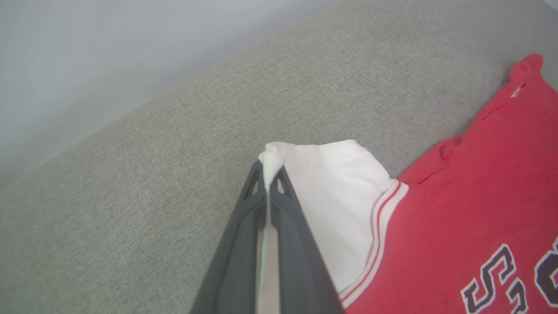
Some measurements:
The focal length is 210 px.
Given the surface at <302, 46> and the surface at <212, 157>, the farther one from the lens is the surface at <302, 46>.
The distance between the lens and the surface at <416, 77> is 24.6 cm.
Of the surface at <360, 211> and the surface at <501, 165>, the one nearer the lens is the surface at <360, 211>.
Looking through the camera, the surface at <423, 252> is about 17.4 cm away.
